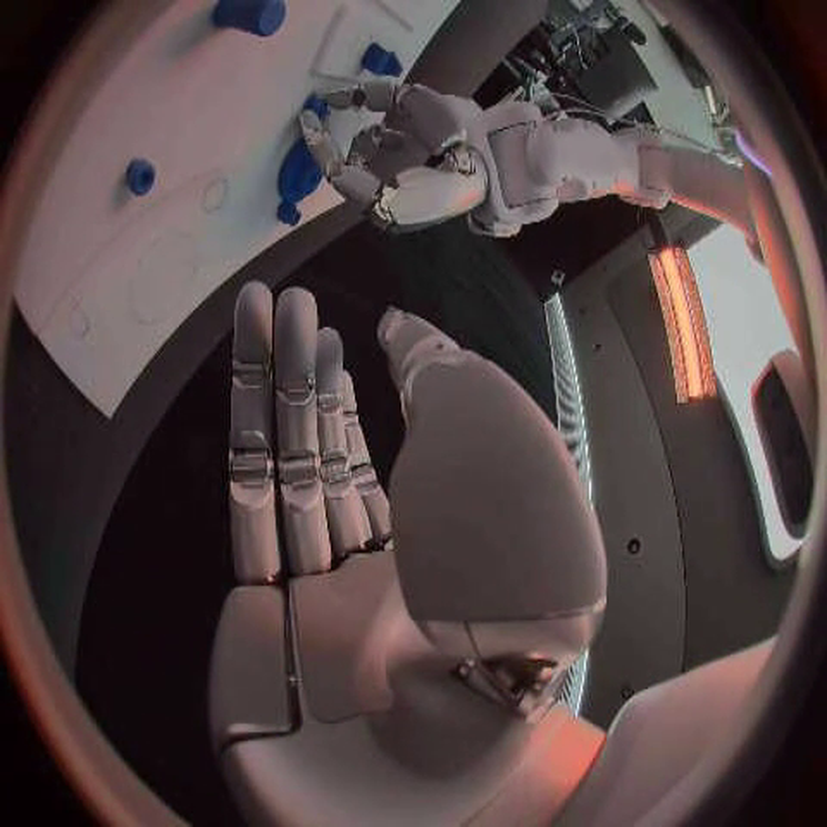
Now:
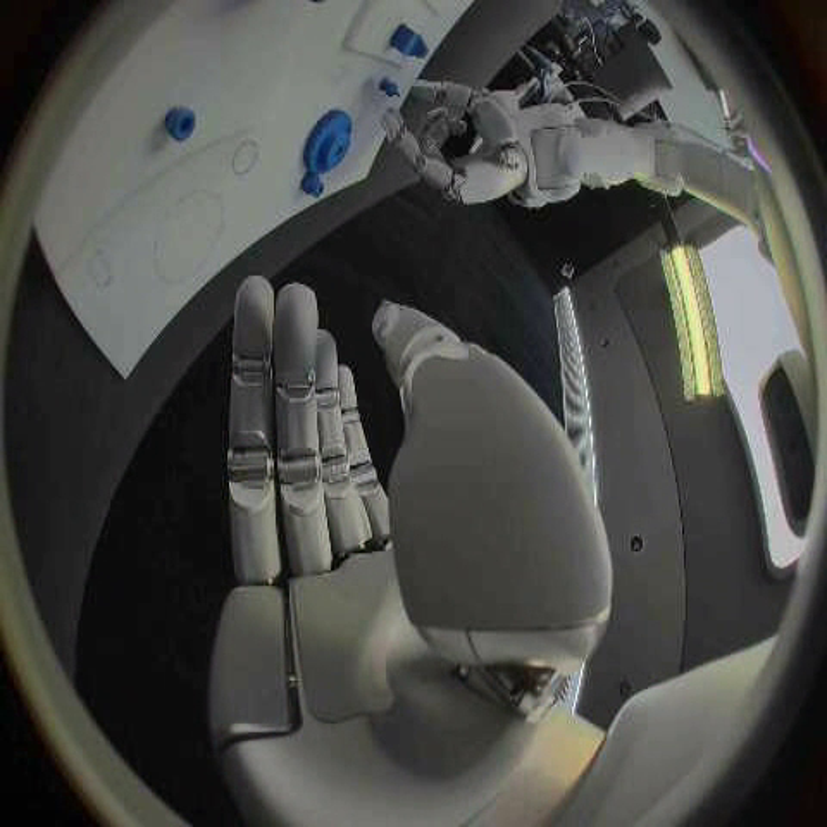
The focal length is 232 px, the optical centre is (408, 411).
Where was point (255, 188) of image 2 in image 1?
[227, 224]
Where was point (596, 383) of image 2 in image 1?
[589, 385]
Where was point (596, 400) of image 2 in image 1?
[589, 403]
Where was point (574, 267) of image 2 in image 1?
[564, 274]
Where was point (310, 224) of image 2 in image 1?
[290, 251]
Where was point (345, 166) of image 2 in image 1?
[321, 191]
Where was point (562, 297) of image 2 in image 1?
[553, 304]
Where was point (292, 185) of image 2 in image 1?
[266, 216]
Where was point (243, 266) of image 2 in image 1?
[221, 299]
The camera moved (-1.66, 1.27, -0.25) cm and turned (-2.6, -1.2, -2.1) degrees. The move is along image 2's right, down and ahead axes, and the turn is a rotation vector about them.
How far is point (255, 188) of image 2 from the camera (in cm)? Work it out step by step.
In image 1: (227, 224)
Lens distortion: too large to triangulate
Depth by eye: about 13.6 cm
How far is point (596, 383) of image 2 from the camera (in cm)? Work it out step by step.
In image 1: (589, 385)
Lens distortion: too large to triangulate
Depth by eye: about 170.2 cm
